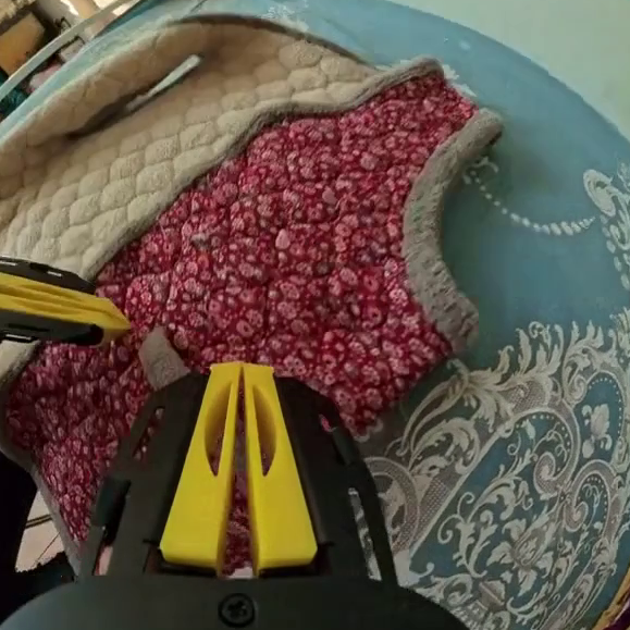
Q: So how far away from us is the surface at (492, 293) in this picture?
A: 252 mm.
Q: Tell me the distance from the camera to the surface at (436, 244).
A: 222 mm.
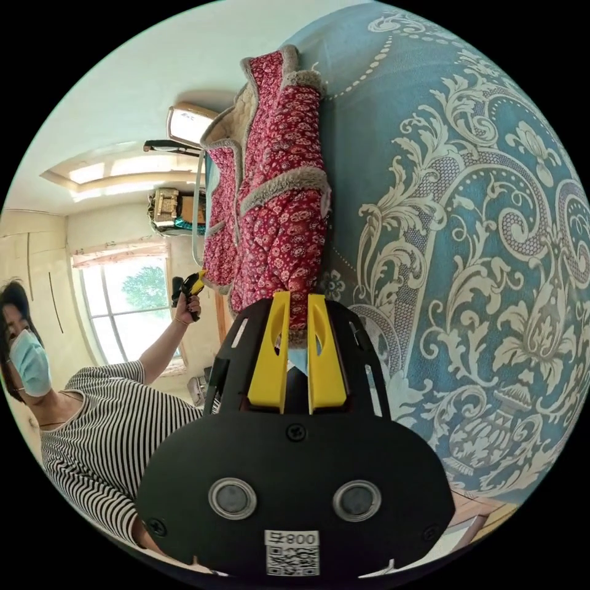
Q: So how far away from us is the surface at (415, 399) in this picture?
A: 113 mm.
Q: Tell me the distance from the camera to the surface at (392, 297).
A: 133 mm.
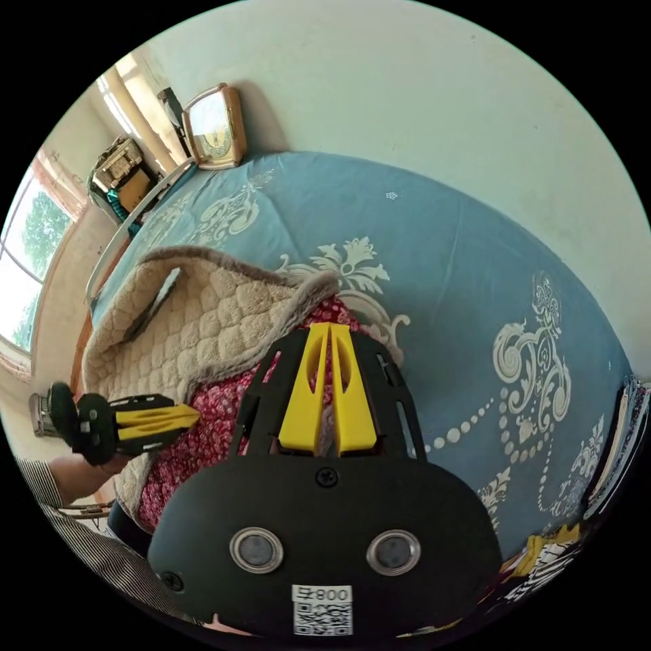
Q: So how far away from us is the surface at (240, 301) in this picture?
A: 247 mm.
Q: Tell me the distance from the camera to the surface at (267, 290).
A: 244 mm.
